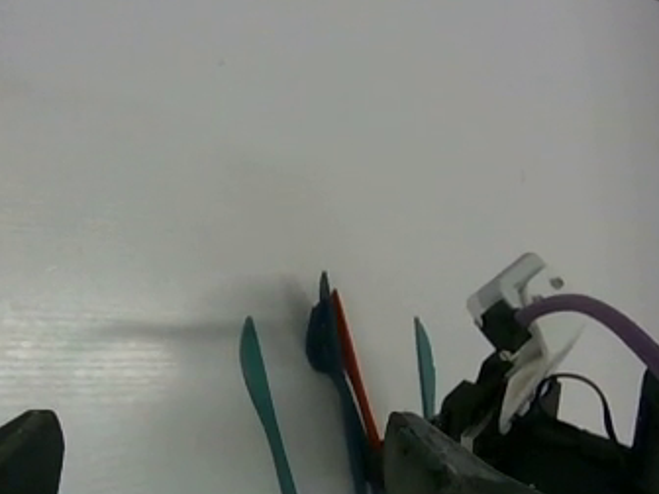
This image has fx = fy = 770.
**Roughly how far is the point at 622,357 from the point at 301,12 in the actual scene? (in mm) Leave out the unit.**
433

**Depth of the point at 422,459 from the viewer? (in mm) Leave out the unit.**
115

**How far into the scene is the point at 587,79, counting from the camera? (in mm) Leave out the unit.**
732

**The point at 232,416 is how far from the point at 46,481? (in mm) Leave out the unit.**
285

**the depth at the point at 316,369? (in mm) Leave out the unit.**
461

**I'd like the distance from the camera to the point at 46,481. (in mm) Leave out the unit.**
134

